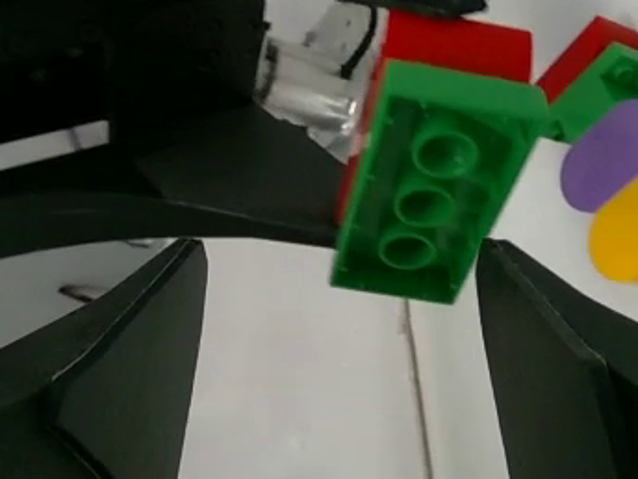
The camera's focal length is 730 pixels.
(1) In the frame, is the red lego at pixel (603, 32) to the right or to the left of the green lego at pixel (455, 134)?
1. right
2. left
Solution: 1. right
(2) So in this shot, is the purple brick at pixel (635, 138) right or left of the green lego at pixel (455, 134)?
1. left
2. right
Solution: 2. right
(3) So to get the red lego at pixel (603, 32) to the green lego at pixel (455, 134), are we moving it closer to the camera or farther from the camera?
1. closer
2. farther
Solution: 1. closer
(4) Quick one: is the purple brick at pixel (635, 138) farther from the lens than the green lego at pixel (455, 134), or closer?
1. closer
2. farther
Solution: 2. farther
